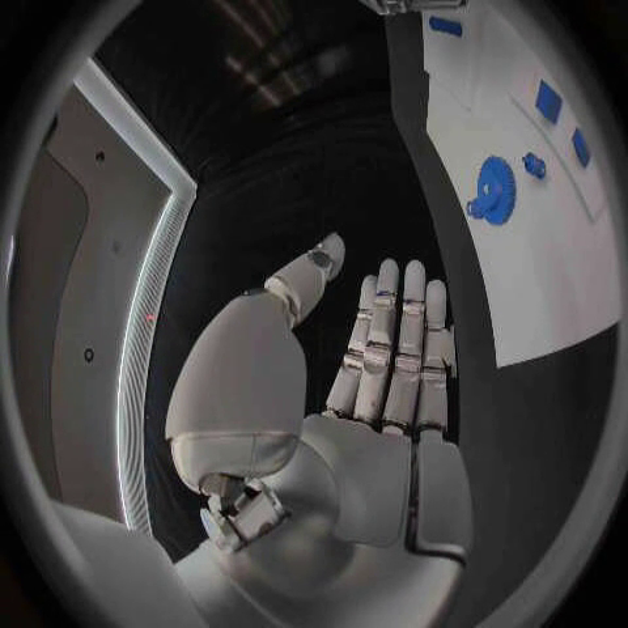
The spot at pixel [262, 264] — depth?

It's about 89.5 cm away.

The spot at pixel [166, 383] is less than 300 cm from camera, true? Return a boolean.

true

please estimate depth for the spot at pixel [263, 143]

Its depth is about 114.5 cm.

Can you measure the spot at pixel [383, 202] to the spot at pixel [347, 157]?

My estimate is 34.2 cm.

I want to know how far the spot at pixel [347, 157] is from the camera.

Close to 83.8 cm.

which one is more distant the spot at pixel [474, 245] or the spot at pixel [383, 202]

The spot at pixel [383, 202] is farther.

Work out how far the spot at pixel [226, 185] is from the camera's viewpoint.

119.8 cm or so.

